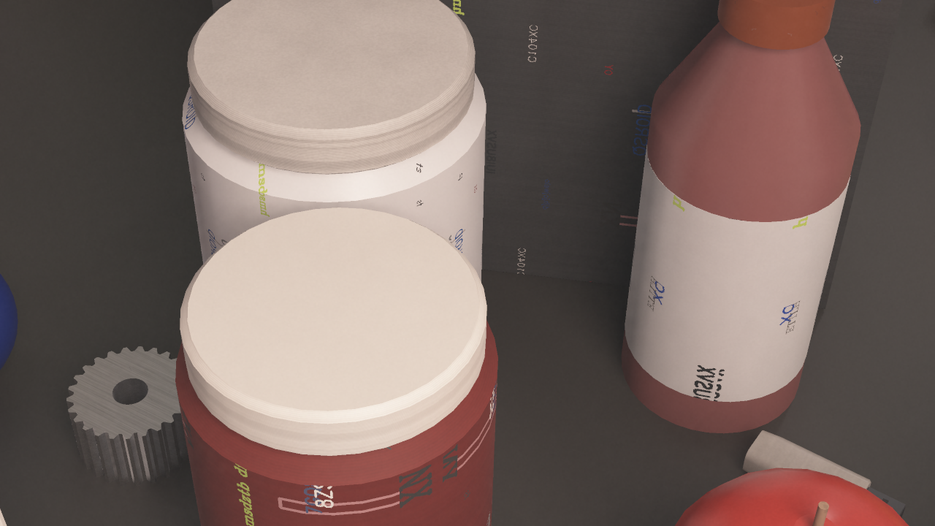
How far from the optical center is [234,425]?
339 millimetres

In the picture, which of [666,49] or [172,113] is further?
[172,113]

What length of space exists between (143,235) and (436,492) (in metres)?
0.221

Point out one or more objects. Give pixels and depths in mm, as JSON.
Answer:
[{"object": "bottle", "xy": [738, 217], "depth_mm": 408}]

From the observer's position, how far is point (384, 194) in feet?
1.285

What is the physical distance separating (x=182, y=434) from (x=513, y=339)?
0.117 metres

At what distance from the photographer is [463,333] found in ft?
1.137

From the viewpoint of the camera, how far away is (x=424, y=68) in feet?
1.314

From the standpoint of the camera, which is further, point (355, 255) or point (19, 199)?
point (19, 199)

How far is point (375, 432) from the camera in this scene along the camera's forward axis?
1.092 ft

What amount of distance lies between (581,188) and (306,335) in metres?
0.168

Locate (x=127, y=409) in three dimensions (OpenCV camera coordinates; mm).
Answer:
(-102, 44, 443)

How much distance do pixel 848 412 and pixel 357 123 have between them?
0.197m

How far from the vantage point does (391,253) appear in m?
0.367

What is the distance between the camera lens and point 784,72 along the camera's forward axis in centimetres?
39.1

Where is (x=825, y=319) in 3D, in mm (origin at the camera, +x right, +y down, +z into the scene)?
(123, 19, 507)

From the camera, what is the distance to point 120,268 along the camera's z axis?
521 millimetres

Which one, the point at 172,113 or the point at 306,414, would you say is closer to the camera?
the point at 306,414
